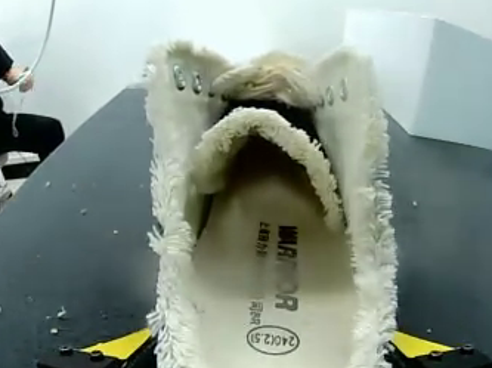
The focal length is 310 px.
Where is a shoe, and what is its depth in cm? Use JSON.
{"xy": [271, 169], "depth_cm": 15.6}
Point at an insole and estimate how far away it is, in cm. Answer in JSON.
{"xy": [265, 294], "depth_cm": 11.0}
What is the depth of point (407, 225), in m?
0.187
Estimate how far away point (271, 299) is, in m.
0.109
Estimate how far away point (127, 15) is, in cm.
107.9
